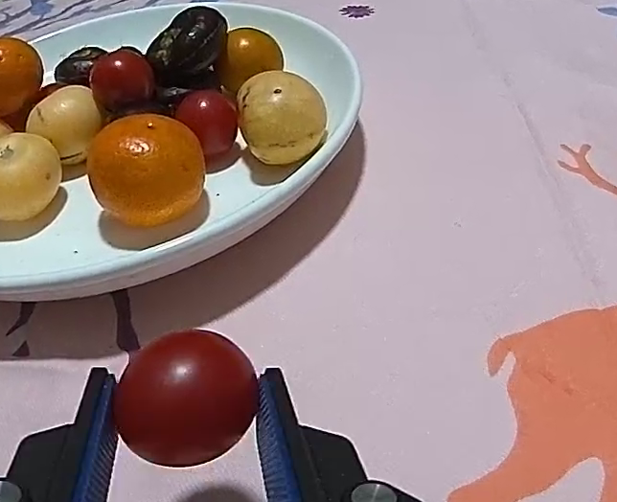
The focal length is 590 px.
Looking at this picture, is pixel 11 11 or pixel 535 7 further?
pixel 11 11

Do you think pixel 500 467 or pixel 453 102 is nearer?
pixel 500 467

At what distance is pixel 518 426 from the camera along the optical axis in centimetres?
16.5

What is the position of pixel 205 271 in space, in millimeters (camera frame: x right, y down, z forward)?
(-40, 8, 226)

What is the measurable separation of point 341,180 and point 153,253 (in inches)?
4.17

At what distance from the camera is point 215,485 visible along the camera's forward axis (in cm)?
16.0

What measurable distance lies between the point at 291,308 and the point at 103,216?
96 mm

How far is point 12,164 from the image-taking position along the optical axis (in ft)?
0.75

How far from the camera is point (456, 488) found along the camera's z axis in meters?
0.15

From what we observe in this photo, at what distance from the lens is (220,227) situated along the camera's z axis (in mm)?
191

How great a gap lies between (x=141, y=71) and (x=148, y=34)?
119 millimetres

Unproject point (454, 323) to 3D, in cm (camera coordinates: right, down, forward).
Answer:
(5.0, 2.4, 19.7)

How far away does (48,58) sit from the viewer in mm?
347

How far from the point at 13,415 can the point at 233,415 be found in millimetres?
110

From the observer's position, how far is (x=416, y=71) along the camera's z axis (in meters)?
0.33

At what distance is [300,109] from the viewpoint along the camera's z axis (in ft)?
0.78

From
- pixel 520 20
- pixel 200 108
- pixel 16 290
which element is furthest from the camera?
pixel 520 20

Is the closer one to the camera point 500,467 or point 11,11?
point 500,467

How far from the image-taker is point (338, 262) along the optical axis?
0.736 feet

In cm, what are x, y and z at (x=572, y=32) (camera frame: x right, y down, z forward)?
(18.6, -14.3, 35.4)

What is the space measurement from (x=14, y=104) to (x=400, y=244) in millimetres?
204

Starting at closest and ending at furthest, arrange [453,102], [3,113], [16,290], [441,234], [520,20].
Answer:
[16,290] → [441,234] → [3,113] → [453,102] → [520,20]

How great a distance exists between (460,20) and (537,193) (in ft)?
0.65
